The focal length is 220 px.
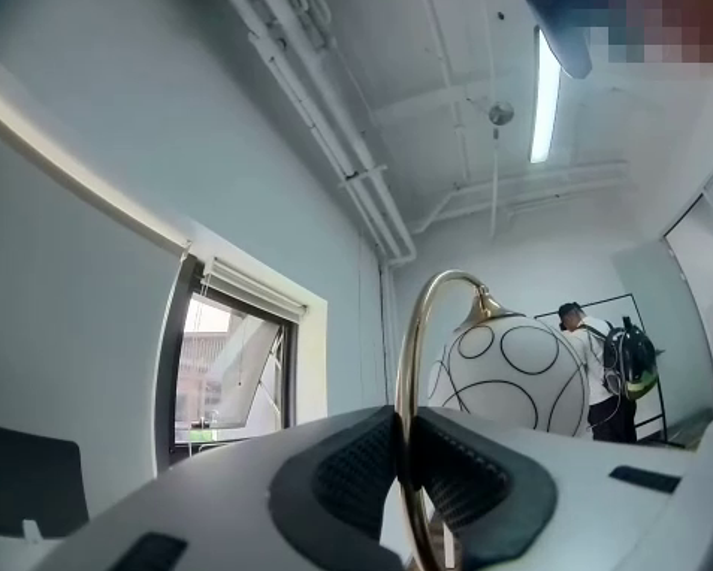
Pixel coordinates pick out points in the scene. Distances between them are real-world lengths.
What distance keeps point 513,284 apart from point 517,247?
0.493 meters

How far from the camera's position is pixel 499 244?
7.540 feet

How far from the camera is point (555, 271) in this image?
1.993 meters

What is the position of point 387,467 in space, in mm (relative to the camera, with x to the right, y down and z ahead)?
(11, 80, 82)

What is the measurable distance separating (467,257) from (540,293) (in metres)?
0.953

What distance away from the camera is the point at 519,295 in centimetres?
207.2

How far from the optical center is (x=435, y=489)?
0.069 metres

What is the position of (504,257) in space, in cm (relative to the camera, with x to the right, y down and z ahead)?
(168.6, -34.4, 223.8)

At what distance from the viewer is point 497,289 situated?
216.1 centimetres

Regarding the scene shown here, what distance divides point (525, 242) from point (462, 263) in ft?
2.870

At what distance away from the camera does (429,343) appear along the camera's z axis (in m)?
2.162

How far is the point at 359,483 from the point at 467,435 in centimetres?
4.6

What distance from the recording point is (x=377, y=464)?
0.079m

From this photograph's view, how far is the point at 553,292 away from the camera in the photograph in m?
1.945

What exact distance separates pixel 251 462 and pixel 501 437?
0.292ft

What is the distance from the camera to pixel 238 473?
62mm

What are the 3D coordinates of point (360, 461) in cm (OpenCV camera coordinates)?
(-0.1, 6.8, 7.4)
